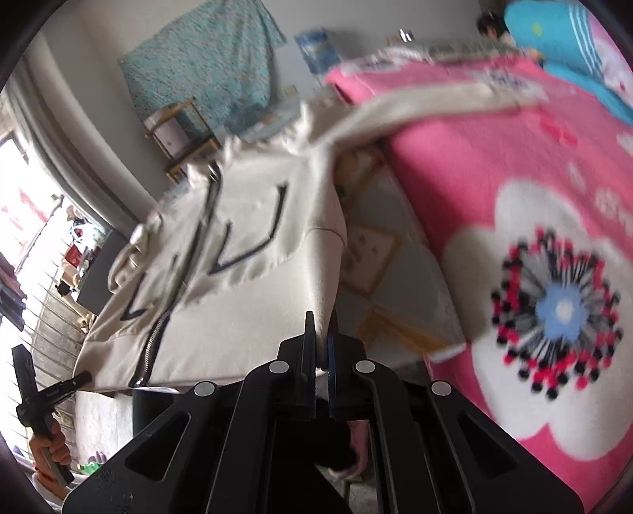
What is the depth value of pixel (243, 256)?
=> 0.287 m
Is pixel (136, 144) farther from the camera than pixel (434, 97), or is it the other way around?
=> Pixel (136, 144)
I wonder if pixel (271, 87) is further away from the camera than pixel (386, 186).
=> Yes
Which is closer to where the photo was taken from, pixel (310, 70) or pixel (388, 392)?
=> Pixel (388, 392)
